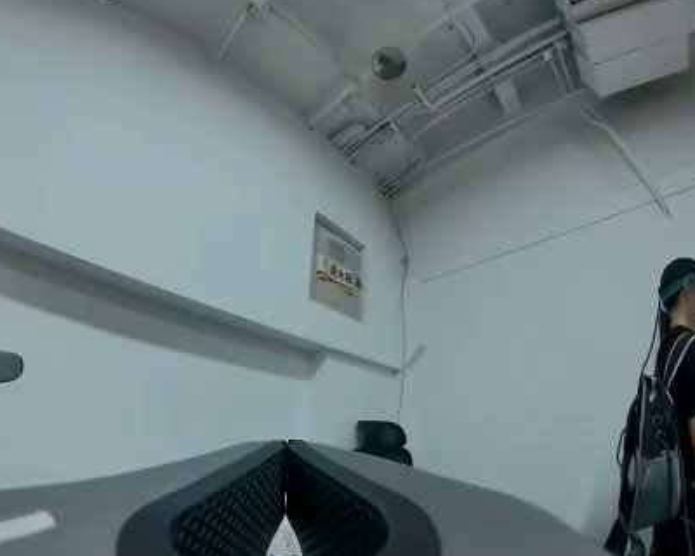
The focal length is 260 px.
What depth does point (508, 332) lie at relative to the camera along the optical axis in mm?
1418

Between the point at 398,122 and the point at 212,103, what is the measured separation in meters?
1.25

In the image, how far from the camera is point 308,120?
1.73 metres

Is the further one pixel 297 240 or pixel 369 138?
pixel 369 138

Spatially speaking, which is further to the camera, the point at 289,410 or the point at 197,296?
the point at 289,410

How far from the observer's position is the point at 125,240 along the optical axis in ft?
2.08

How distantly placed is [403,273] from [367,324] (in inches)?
27.58

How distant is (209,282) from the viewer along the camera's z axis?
0.82 meters

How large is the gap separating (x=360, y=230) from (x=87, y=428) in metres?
1.73

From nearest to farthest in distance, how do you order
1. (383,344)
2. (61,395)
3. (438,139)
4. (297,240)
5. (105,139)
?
(61,395), (105,139), (297,240), (383,344), (438,139)

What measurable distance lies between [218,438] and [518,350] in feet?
5.09

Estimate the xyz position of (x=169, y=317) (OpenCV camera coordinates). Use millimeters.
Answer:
(-642, 130, 800)

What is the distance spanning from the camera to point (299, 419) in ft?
3.60

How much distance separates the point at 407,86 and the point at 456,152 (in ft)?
1.99

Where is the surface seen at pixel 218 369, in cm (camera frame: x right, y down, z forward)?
(-49.3, 34.9, 88.1)

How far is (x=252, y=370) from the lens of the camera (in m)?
1.00

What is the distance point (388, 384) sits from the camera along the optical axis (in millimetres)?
1552

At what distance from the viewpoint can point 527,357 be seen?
1300 millimetres

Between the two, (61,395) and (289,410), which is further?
(289,410)

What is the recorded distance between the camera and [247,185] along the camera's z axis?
1.12 m

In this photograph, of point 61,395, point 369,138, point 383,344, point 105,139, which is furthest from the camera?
point 369,138

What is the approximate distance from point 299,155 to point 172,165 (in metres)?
0.84

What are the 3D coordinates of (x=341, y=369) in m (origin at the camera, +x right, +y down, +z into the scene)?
(-0.021, 0.457, 1.273)
